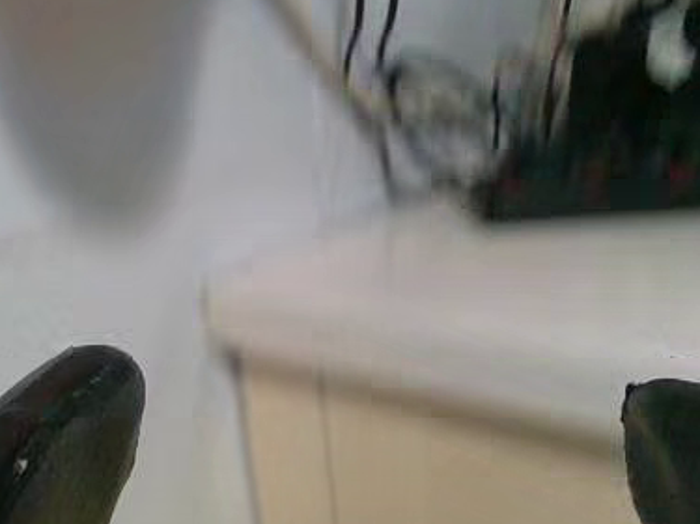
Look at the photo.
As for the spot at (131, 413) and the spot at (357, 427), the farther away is the spot at (357, 427).
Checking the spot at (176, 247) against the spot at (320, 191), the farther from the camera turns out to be the spot at (320, 191).
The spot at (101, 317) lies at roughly 39 cm from the camera.
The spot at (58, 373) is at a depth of 9 cm.
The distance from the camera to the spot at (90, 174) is 38 cm.
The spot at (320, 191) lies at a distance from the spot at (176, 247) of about 14 cm.
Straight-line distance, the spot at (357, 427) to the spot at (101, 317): 15 cm.
